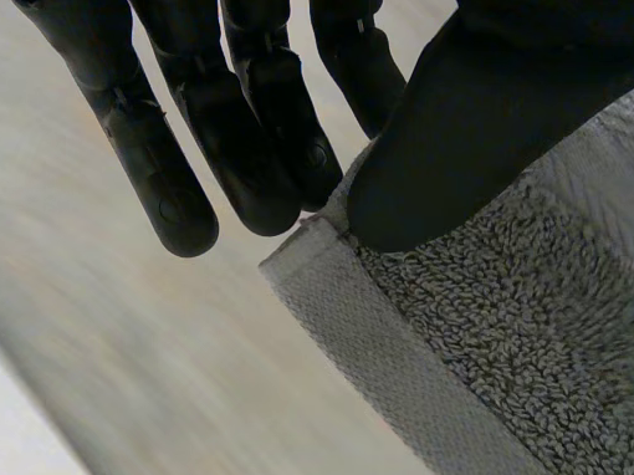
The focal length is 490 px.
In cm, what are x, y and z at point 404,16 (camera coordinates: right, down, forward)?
(9.7, -24.4, 53.8)

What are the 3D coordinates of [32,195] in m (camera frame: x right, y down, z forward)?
(-0.304, -0.045, 0.525)

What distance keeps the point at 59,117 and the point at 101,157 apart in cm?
6.7

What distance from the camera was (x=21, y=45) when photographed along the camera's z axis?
546mm

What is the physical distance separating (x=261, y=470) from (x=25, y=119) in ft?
1.48

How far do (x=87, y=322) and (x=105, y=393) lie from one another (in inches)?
2.95

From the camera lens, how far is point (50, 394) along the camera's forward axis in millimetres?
499

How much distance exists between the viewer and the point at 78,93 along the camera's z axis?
0.54 m

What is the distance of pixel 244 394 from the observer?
1.626 ft

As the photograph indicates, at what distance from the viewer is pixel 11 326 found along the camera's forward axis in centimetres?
51.0

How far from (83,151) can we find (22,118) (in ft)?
0.26

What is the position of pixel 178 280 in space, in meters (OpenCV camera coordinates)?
(-0.144, 0.045, 0.510)

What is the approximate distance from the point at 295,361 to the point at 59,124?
1.183 feet

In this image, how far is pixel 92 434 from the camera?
494mm

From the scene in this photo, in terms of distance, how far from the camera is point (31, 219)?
52.2cm

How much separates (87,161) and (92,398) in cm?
24.9

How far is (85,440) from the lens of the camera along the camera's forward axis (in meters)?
0.49

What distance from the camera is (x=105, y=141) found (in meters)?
0.53
